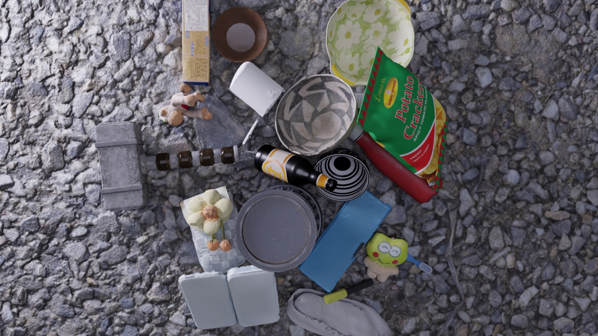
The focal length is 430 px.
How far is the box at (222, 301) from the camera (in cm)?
87.6
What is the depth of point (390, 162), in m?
0.889
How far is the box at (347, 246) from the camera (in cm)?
94.7
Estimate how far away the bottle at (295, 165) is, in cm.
87.5
